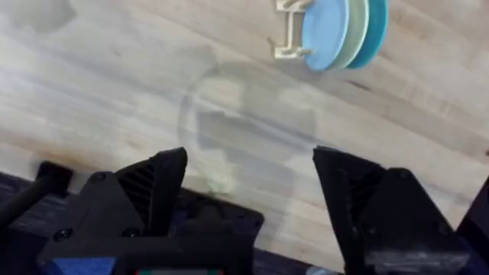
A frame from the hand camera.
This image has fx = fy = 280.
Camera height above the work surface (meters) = 0.446
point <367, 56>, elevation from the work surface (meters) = 0.098
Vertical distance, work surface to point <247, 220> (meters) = 0.017
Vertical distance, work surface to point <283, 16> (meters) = 0.000
